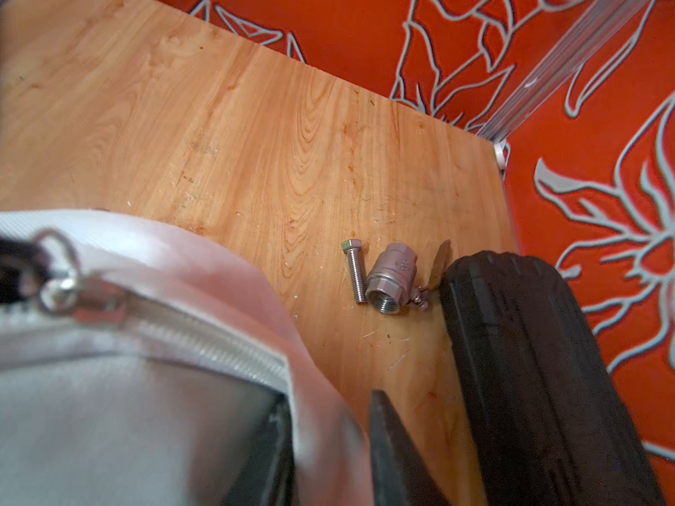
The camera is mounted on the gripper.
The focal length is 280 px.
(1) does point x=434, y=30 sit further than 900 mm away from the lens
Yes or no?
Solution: No
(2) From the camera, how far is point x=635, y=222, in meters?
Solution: 0.323 m
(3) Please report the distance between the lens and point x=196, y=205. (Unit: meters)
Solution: 0.292 m
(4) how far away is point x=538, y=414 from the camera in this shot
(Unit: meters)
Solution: 0.241 m
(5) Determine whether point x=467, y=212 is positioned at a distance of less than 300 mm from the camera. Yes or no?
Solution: No
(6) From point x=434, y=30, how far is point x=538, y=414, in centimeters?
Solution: 49.3 cm
